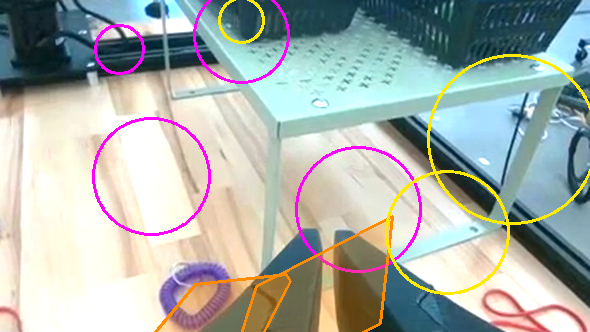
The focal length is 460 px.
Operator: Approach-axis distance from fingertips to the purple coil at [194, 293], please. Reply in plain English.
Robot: I'd say 18.2 cm.
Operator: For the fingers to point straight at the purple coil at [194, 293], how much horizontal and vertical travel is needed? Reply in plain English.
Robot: 7.9 cm left and 14.4 cm down, then it's aligned.
